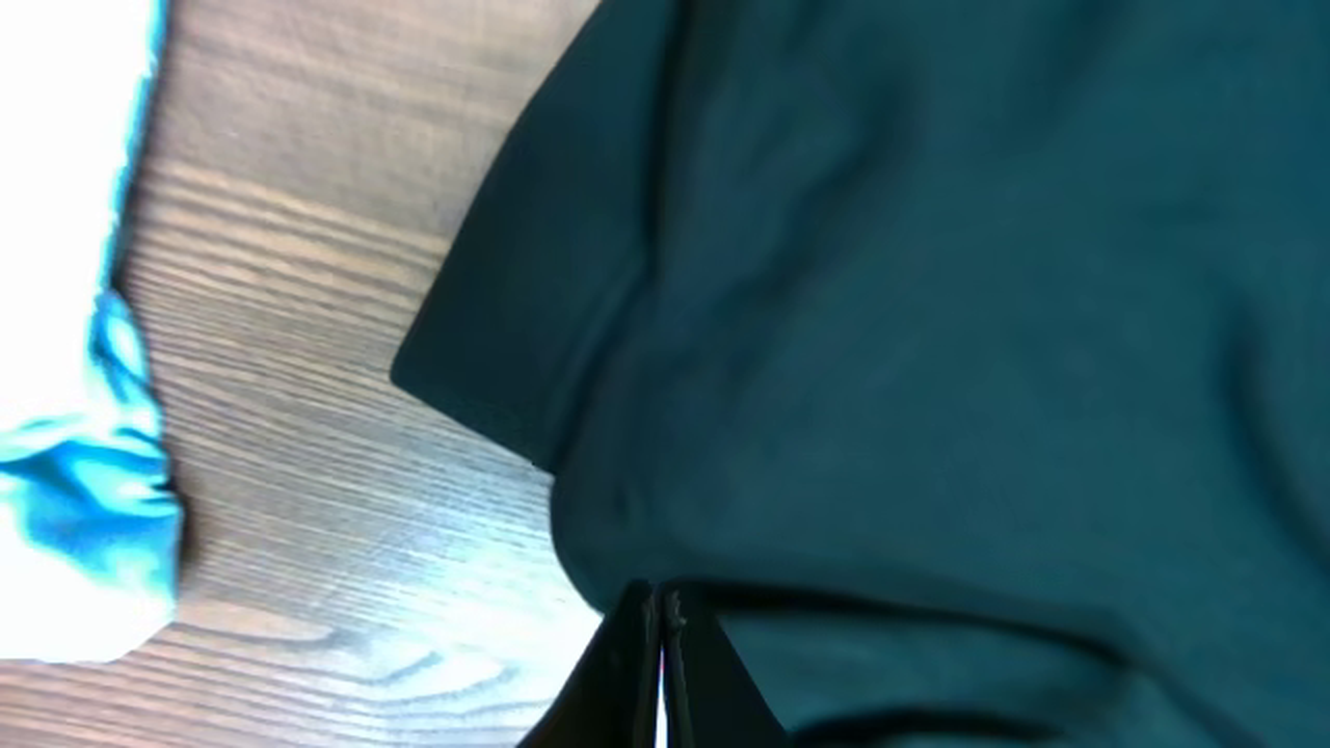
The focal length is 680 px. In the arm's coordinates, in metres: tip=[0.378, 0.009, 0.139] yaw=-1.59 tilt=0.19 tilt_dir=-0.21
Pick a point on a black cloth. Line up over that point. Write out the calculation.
Black cloth: pixel (880, 302)
Going straight down, the gripper lands at: (650, 362)
Gap right in the image ≈ 0.079 m
Gap up in the image ≈ 0.022 m
Image right, in the arm's axes = (cos(yaw), sin(yaw)) = (cos(-1.59), sin(-1.59)) = (-0.019, -1.000)
Image up, in the arm's axes = (-sin(yaw), cos(yaw)) = (1.000, -0.019)
Move = gap right × image right + gap up × image up = 0.079 × (-0.019, -1.000) + 0.022 × (1.000, -0.019) = (0.020, -0.079) m
Goal = tip + move = (0.378, 0.009) + (0.020, -0.079) = (0.398, -0.070) m
Distance to move = √(0.020² + (-0.079)²) = 0.081 m
Lined up to begin with (within 0.02 m)? 0.081 ≥ 0.02, so no
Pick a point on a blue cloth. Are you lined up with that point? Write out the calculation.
Blue cloth: pixel (90, 508)
Going straight down, the gripper lands at: (650, 362)
Gap right in the image ≈ -0.188 m
Gap up in the image ≈ -0.048 m
Image right, in the arm's axes = (cos(yaw), sin(yaw)) = (cos(-1.59), sin(-1.59)) = (-0.019, -1.000)
Image up, in the arm's axes = (-sin(yaw), cos(yaw)) = (1.000, -0.019)
Move = gap right × image right + gap up × image up = -0.188 × (-0.019, -1.000) + (-0.048) × (1.000, -0.019) = (-0.044, 0.189) m
Goal = tip + move = (0.378, 0.009) + (-0.044, 0.189) = (0.334, 0.198) m
Distance to move = √((-0.044)² + 0.189²) = 0.194 m
Lined up (within 0.02 m)? 0.194 ≥ 0.02, so no
